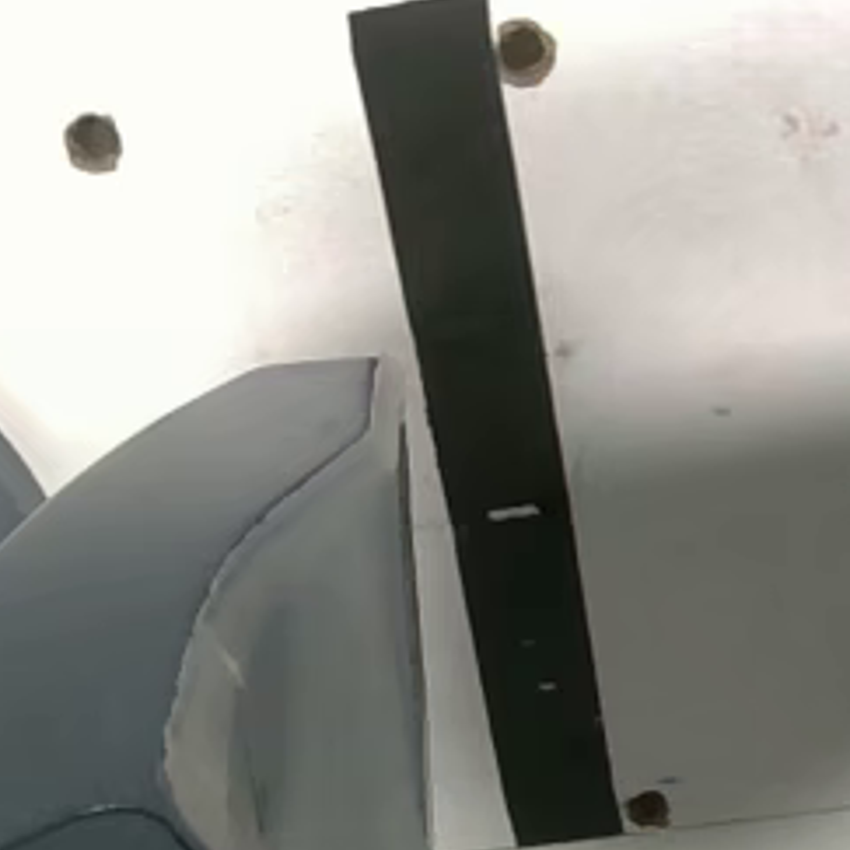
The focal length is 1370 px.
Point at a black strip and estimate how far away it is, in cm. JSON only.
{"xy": [421, 50], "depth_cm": 19.4}
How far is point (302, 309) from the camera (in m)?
0.211
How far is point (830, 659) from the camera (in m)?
0.235
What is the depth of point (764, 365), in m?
0.213
